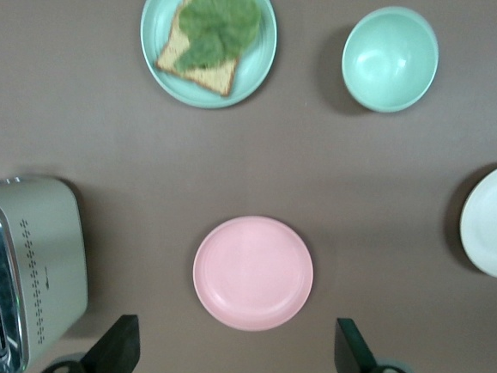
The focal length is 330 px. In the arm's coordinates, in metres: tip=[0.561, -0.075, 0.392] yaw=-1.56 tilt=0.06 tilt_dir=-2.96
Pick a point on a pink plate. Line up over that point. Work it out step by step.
Pink plate: at (251, 272)
Going straight down, the gripper lands at: (250, 213)
Error right in the picture ≈ 0.001 m
Error up in the picture ≈ -0.102 m
Picture right, in the arm's axes = (cos(yaw), sin(yaw)) = (cos(-1.56), sin(-1.56)) = (0.011, -1.000)
Picture up, in the arm's axes = (-sin(yaw), cos(yaw)) = (1.000, 0.011)
Move = error right * picture right + error up * picture up = 0.001 * (0.011, -1.000) + (-0.102) * (1.000, 0.011) = (-0.102, -0.002) m
New position = tip + move = (0.561, -0.075) + (-0.102, -0.002) = (0.459, -0.077) m
Length of the move = sqrt((-0.102)^2 + (-0.002)^2) = 0.102 m
Lined up to begin with (within 0.02 m)? 0.102 >= 0.02, so no
